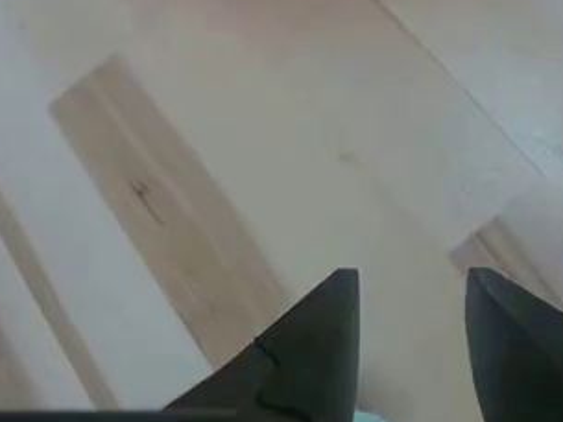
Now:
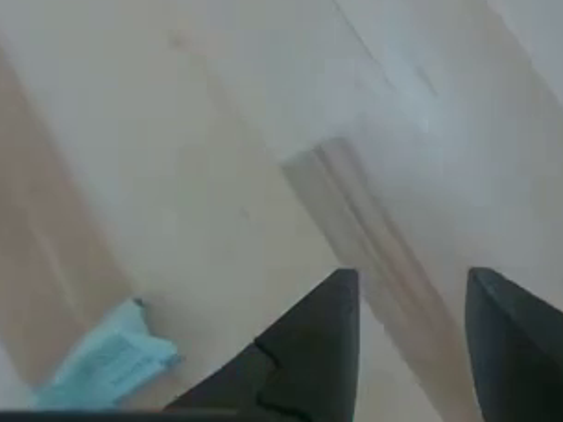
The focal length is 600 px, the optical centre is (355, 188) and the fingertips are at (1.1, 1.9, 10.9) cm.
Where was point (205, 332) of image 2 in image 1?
[408, 408]
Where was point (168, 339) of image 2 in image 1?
[376, 414]
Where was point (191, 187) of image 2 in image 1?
[376, 281]
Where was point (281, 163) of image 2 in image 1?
[448, 252]
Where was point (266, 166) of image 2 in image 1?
[436, 257]
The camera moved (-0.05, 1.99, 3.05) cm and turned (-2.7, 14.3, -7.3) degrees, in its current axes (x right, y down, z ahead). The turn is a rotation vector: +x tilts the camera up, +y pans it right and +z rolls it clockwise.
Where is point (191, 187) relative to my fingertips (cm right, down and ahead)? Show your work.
In image 1: (376, 281)
Lens distortion: small
Corrected for the turn = (376, 281) rotated by (2.7, -14.3, 7.3) degrees = (214, 246)
Disparity in y = 246 - 187 = 59 px
Pixels from centre = 246 - 188 = 58 px
Depth = (focal length * move down - pixels from centre * move ahead) / disparity = (600 * 1.99 - 58 * 3.05) / 59 = (1194 - 176.9) / 59 = 1017.1 / 59 = 17.2 cm
Right of the camera = (x - centre x) * depth / focal length = (191 - 355) * 17.2 / 600 = -4.7 cm
Down from the camera = (y - centre y) * depth / focal length = (187 - 188) * 17.2 / 600 = 0.0 cm
From the fingertips = (right, down, depth) - fingertips = (-4.7, 0.0, 17.2) - (1.1, 1.9, 10.9) = (-5.8, -1.9, 6.3) cm
If I closed now, would that point be between the fingertips? no
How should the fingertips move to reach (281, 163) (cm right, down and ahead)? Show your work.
In image 1: (448, 252)
Lens distortion: small
Corrected for the turn = (448, 252) rotated by (2.7, -14.3, 7.3) degrees = (291, 225)
Disparity in y = 225 - 163 = 62 px
Pixels from centre = 225 - 188 = 37 px
Depth = (focal length * move down - pixels from centre * move ahead) / disparity = (600 * 1.99 - 37 * 3.05) / 62 = (1194 - 112.85) / 62 = 1081.15 / 62 = 17.4 cm
Right of the camera = (x - centre x) * depth / focal length = (281 - 355) * 17.4 / 600 = -2.1 cm
Down from the camera = (y - centre y) * depth / focal length = (163 - 188) * 17.4 / 600 = -0.7 cm
From the fingertips = (right, down, depth) - fingertips = (-2.1, -0.7, 17.4) - (1.1, 1.9, 10.9) = (-3.2, -2.6, 6.5) cm
If I closed now, would that point be between the fingertips? no
